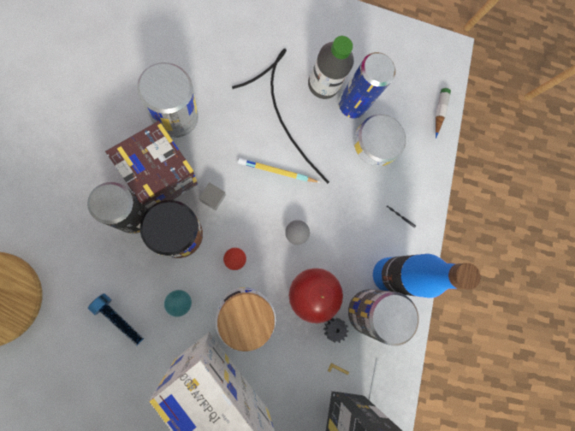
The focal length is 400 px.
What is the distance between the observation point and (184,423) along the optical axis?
0.41 metres

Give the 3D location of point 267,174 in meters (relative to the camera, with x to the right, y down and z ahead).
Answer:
(-0.033, -0.068, 0.674)

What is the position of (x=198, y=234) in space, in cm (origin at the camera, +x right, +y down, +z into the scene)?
(-12.1, 2.6, 55.2)

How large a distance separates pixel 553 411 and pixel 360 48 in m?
1.52

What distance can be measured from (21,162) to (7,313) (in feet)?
0.73

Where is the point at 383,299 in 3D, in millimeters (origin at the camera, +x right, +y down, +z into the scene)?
(135, 118, 559)

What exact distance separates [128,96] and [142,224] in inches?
9.92

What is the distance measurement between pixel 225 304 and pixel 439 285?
272 mm

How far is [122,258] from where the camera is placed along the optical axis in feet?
2.04

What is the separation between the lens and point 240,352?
2.061 feet

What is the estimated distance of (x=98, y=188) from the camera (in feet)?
1.65

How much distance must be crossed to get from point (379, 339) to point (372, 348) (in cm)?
11.6

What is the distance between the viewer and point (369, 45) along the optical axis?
734 mm

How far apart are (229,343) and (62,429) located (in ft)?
0.95

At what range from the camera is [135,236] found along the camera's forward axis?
0.63 meters

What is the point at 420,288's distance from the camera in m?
0.53

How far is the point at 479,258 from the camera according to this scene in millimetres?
1506

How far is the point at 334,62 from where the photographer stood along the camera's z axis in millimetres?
607
